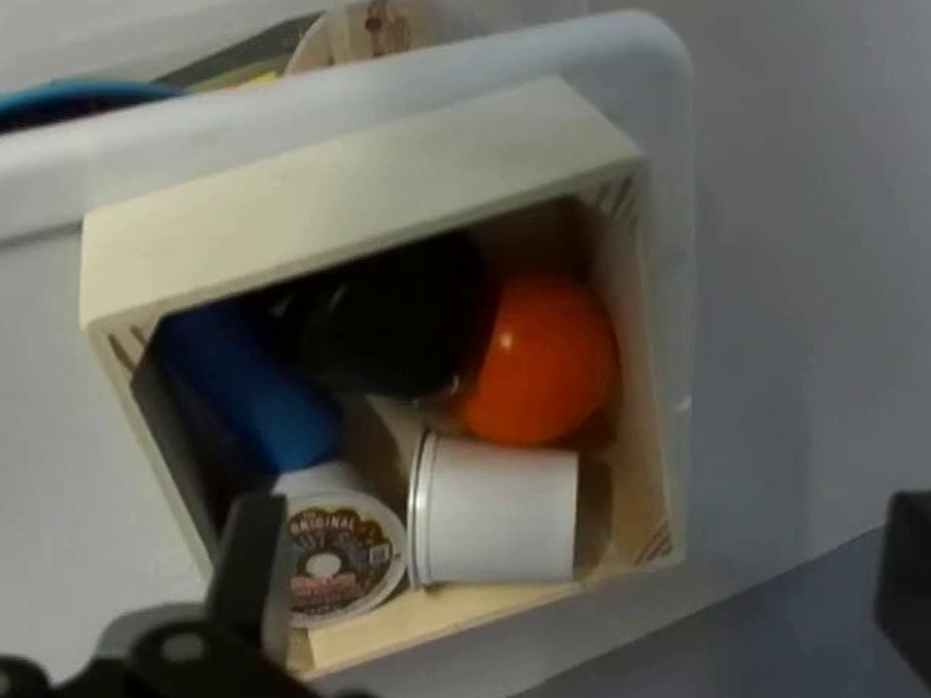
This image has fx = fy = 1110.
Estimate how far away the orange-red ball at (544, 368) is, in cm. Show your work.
Physical size ≈ 4.9 cm
Opposite edges: (516, 446), (577, 281)
Apparent size = √((577 − 516)² + (446 − 281)²) = 176 px
Depth = focal length × physical size ÷ apparent size = 1110 × 4.9 ÷ 176 = 30.9 cm
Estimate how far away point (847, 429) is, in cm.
55.9
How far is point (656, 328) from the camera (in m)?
0.290
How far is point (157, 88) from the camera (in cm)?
30.4
